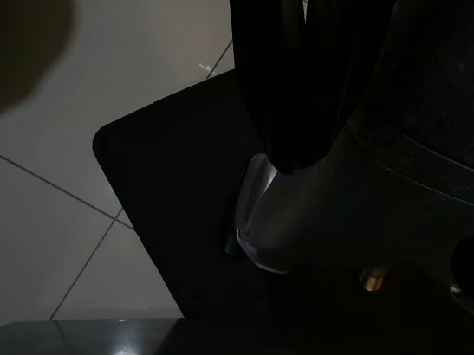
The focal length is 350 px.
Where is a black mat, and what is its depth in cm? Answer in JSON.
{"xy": [185, 209], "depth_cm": 58.5}
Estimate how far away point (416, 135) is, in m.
0.113
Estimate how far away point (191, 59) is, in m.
0.614
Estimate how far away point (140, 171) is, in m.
0.580
